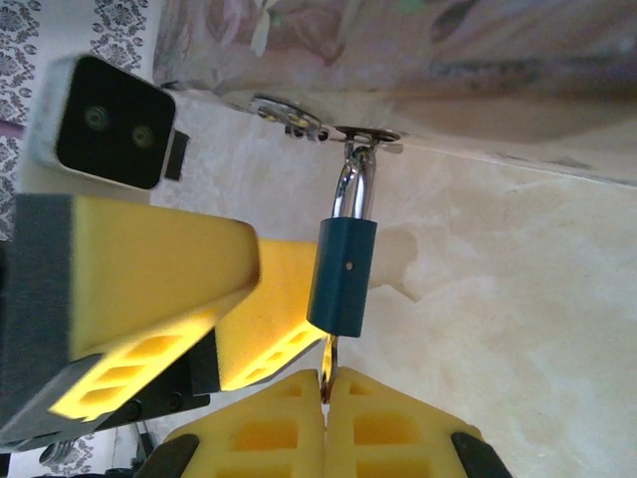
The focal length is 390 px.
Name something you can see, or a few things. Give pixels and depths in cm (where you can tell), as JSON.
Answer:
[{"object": "metal hasp", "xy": [364, 134], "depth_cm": 8.5}, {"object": "thin silvery key", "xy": [328, 359]}, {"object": "pink picture-decorated tin box", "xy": [448, 59]}]

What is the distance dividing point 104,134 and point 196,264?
9.2 cm

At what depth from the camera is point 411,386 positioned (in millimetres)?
144

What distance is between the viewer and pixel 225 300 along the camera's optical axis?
3.24 inches

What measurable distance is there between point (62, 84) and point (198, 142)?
0.288 meters

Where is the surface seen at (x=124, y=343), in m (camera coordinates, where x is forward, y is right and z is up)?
(0.077, -0.038, -0.020)

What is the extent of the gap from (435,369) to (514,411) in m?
0.029

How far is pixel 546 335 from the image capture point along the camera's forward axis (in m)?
0.106

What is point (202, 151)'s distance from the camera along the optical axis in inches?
15.68

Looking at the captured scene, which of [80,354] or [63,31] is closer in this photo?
[80,354]

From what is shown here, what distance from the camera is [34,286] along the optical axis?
0.272 ft

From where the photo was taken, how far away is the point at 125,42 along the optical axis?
0.606 metres

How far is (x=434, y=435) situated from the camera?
6.3cm

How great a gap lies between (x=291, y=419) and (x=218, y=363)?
0.070 meters

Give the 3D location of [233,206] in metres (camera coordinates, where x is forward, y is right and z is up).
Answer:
(0.311, -0.068, 0.029)

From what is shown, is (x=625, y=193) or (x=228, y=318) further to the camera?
(x=228, y=318)

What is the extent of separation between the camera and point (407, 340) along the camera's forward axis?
0.147 meters

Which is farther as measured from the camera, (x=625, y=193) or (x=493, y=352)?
(x=493, y=352)
